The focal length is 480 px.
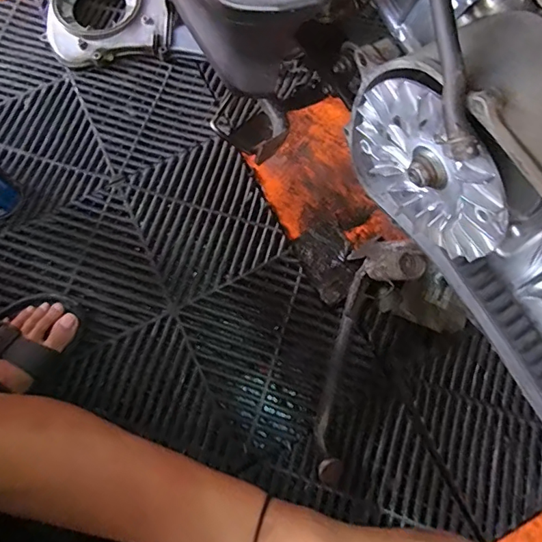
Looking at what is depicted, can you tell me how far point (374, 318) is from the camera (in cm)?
64.1

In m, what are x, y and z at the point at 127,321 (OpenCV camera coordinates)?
(-0.186, 0.063, 0.624)

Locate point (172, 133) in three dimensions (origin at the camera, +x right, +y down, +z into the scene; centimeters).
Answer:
(-14.8, -20.7, 69.1)

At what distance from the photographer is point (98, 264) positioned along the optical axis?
644 mm

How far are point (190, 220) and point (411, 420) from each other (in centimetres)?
37.9

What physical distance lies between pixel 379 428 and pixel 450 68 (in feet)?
1.538

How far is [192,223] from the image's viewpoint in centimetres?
66.0

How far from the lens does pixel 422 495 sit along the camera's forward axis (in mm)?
594

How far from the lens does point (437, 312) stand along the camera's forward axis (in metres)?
0.626

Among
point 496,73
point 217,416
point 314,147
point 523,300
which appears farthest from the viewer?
point 314,147

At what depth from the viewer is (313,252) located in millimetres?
648

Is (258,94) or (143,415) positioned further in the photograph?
(143,415)

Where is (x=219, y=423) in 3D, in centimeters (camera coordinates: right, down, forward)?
(-6.4, 18.1, 60.6)

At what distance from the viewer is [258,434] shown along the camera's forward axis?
602mm

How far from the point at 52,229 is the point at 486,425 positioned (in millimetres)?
612

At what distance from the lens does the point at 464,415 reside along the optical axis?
610 millimetres

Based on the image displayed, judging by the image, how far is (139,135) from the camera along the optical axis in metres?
0.687

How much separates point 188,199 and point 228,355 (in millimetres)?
221

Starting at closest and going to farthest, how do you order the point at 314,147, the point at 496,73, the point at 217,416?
the point at 496,73, the point at 217,416, the point at 314,147

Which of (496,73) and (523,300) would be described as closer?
(496,73)

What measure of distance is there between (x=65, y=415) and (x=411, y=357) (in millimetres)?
417

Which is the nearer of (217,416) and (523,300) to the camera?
(523,300)

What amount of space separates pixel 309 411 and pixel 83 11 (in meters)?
0.680
